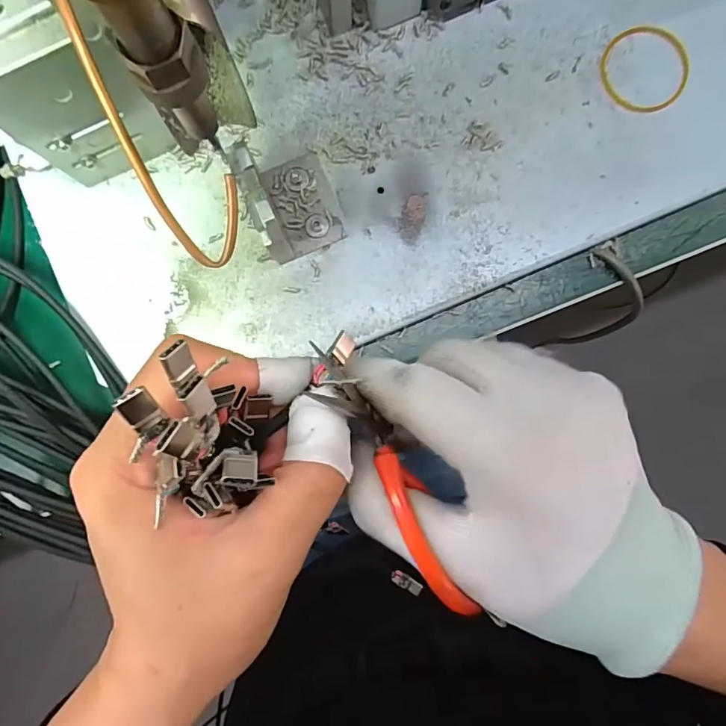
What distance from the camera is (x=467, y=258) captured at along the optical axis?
0.847 ft

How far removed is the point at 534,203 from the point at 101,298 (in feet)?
0.782

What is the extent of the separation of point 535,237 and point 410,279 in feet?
0.230

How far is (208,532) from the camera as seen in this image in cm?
13.9

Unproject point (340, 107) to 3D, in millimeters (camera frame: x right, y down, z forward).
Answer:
(-12, -139, 263)

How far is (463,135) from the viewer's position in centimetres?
26.1

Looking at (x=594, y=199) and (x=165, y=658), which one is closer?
(x=165, y=658)

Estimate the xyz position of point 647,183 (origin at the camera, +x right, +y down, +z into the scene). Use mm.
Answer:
(153, -97, 259)

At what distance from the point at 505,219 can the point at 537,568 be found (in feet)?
0.597

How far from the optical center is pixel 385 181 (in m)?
0.261

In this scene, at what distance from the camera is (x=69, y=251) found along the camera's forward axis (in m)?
0.263

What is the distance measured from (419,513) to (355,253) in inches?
5.85

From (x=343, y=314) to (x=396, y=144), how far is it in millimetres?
97

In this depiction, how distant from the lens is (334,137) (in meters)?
0.262

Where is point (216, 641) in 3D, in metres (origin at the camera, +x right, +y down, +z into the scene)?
(-0.043, 0.082, 0.142)

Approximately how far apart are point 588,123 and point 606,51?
0.042 metres

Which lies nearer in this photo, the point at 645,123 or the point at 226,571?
the point at 226,571

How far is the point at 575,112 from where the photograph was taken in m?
0.261

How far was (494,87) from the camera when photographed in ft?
0.860

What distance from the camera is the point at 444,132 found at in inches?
10.30

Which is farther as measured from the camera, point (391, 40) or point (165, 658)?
point (391, 40)
